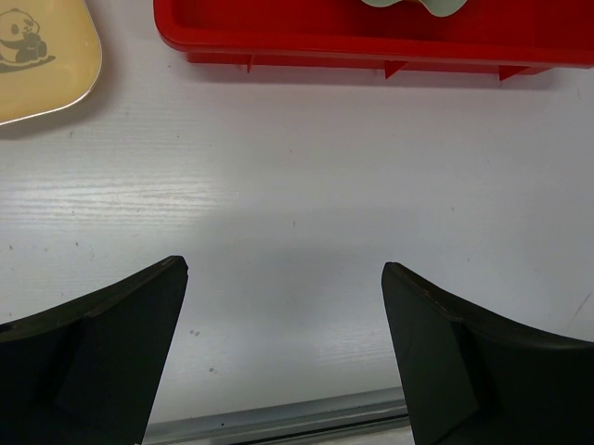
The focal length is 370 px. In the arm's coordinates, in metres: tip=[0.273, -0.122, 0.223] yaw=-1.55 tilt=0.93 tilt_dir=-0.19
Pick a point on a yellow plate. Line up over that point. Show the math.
Yellow plate: pixel (42, 56)
Spot straight below the gripper: (234, 246)
Gap right in the picture: about -0.166 m
Gap up in the picture: about 0.162 m
Picture right, in the arm's axes = (cos(yaw), sin(yaw)) = (cos(-1.55), sin(-1.55)) = (0.021, -1.000)
Picture up, in the arm's axes = (-sin(yaw), cos(yaw)) = (1.000, 0.021)
Move = gap right * picture right + gap up * picture up = -0.166 * (0.021, -1.000) + 0.162 * (1.000, 0.021) = (0.159, 0.169) m
Target = tip + move = (0.273, -0.122) + (0.159, 0.169) = (0.432, 0.047) m
Length of the move = sqrt(0.159^2 + 0.169^2) = 0.232 m
Lined up to begin with (within 0.02 m)? 0.232 >= 0.02, so no
